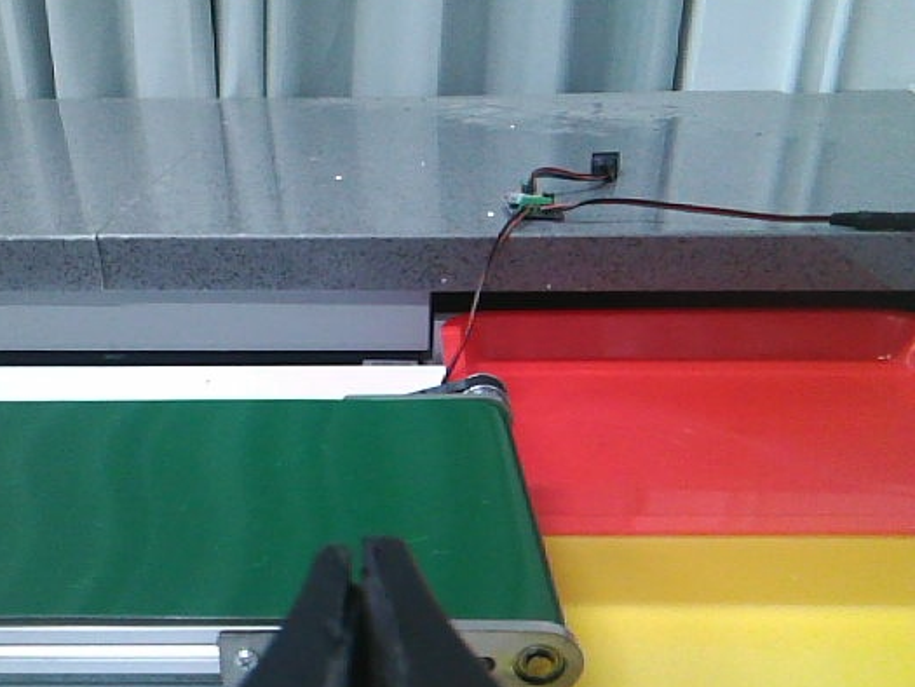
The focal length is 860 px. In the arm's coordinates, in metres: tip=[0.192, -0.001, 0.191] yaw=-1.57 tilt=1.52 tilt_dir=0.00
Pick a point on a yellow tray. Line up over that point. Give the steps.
Yellow tray: pixel (741, 673)
Spot straight below the gripper: below the picture
Gap right in the picture ~ 0.139 m
Gap up in the picture ~ 0.169 m
Picture right, in the arm's axes = (cos(yaw), sin(yaw)) = (cos(-1.57), sin(-1.57)) = (0.001, -1.000)
Picture up, in the arm's axes = (-sin(yaw), cos(yaw)) = (1.000, 0.001)
Move = gap right * picture right + gap up * picture up = 0.139 * (0.001, -1.000) + 0.169 * (1.000, 0.001) = (0.169, -0.139) m
Target = tip + move = (0.192, -0.001) + (0.169, -0.139) = (0.361, -0.140) m
Length of the move = sqrt(0.169**2 + (-0.139)**2) = 0.219 m
Lined up before the move (within 0.02 m)? 0.219 >= 0.02, so no
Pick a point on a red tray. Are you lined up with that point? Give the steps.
Red tray: pixel (706, 433)
Spot straight below the gripper: below the picture
Gap right in the picture ~ 0.194 m
Gap up in the picture ~ 0.355 m
Picture right, in the arm's axes = (cos(yaw), sin(yaw)) = (cos(-1.57), sin(-1.57)) = (0.001, -1.000)
Picture up, in the arm's axes = (-sin(yaw), cos(yaw)) = (1.000, 0.001)
Move = gap right * picture right + gap up * picture up = 0.194 * (0.001, -1.000) + 0.355 * (1.000, 0.001) = (0.355, -0.194) m
Target = tip + move = (0.192, -0.001) + (0.355, -0.194) = (0.547, -0.195) m
Length of the move = sqrt(0.355**2 + (-0.194)**2) = 0.405 m
Lined up (within 0.02 m)? 0.405 >= 0.02, so no
